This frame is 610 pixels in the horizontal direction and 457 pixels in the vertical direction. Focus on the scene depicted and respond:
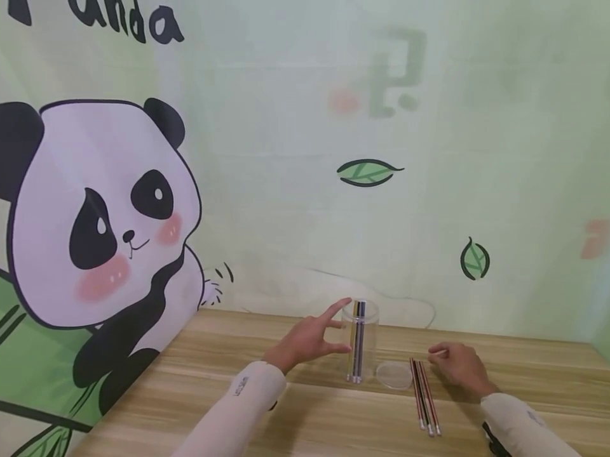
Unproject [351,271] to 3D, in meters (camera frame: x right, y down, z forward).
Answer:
(0.118, 0.120, 0.826)

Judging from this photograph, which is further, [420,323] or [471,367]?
[420,323]

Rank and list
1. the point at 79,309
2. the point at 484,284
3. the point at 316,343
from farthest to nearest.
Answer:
the point at 484,284, the point at 316,343, the point at 79,309

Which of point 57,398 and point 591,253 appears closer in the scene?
point 57,398

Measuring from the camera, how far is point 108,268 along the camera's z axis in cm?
53.3

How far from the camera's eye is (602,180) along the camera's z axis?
646mm

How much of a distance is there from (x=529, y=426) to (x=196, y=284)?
0.76 metres

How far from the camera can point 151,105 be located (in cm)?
63.7

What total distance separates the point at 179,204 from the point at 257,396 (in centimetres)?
50.8

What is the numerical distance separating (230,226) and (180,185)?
0.519 ft

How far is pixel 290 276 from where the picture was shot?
0.85 metres

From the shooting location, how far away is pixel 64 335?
1.592 feet

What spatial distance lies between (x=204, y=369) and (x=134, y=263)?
29.5 cm

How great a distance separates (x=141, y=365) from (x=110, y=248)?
344 mm

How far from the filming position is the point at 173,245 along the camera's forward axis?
0.76 metres

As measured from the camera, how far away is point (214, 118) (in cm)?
70.7

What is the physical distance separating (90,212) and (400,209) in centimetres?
59.1

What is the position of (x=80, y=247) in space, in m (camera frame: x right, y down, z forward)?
(-0.315, 0.030, 0.470)

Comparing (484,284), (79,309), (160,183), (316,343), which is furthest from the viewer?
(484,284)

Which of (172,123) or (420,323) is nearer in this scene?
(172,123)

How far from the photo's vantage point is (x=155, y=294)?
716 mm

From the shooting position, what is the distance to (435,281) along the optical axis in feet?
2.60

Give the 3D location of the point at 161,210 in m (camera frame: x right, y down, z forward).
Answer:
(-0.302, -0.042, 0.700)
